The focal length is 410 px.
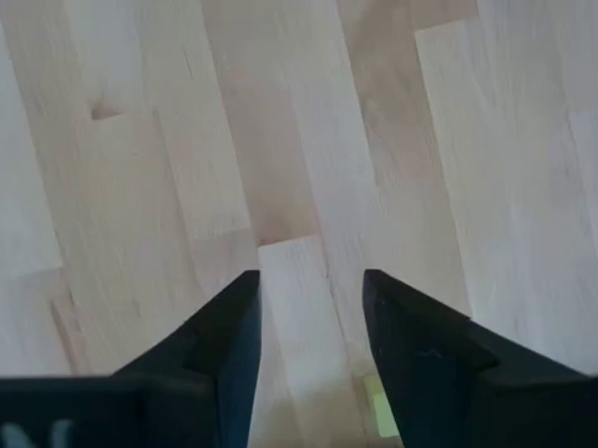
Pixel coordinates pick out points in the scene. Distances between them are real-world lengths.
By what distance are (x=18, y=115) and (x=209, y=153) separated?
0.141m

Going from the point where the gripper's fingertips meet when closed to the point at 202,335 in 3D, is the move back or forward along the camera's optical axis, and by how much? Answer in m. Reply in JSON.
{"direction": "back", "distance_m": 0.041}

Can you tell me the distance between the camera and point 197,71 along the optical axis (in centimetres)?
28.0

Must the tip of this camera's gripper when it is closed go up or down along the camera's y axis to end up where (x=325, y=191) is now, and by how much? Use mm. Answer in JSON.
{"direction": "up", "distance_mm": 42}

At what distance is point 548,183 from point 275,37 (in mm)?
218

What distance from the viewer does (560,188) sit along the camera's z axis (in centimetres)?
30.0

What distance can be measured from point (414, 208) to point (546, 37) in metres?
0.149

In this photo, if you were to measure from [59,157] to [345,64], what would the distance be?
0.214 meters

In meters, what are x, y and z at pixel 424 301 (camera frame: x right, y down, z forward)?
(0.026, 0.016, 0.087)

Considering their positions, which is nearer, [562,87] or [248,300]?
[248,300]

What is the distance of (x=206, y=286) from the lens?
28.9cm

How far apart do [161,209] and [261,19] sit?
0.151m

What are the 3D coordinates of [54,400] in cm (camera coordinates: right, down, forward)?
(-2.1, 1.5, 3.3)

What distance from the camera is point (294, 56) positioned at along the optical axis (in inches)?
11.16

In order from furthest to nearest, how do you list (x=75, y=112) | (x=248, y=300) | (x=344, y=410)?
(x=344, y=410), (x=75, y=112), (x=248, y=300)

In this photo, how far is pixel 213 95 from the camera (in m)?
0.282

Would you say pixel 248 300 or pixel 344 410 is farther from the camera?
pixel 344 410

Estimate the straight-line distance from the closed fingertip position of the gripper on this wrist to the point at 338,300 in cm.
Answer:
19.1

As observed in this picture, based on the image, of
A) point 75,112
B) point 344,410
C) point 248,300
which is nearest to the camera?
point 248,300

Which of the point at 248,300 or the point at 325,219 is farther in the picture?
the point at 325,219

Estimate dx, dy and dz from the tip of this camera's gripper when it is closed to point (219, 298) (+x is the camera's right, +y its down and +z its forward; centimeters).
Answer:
(-2.0, -0.3, -2.3)

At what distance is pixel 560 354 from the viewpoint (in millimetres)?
307

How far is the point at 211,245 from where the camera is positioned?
0.288 m

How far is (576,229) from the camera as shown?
302mm

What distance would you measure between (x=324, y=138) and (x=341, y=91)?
3.5cm

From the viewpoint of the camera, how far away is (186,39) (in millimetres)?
278

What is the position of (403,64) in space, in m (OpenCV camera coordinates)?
(0.072, -0.112, 0.288)
